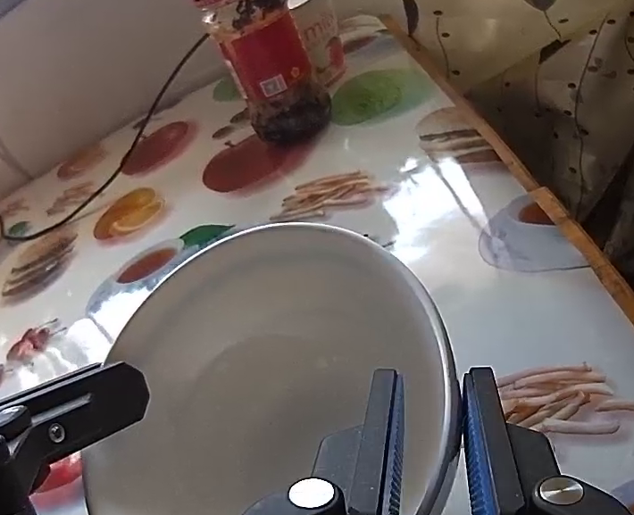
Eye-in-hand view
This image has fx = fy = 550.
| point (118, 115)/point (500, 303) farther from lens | point (118, 115) |
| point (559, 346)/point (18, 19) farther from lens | point (18, 19) |
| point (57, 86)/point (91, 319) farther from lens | point (57, 86) |
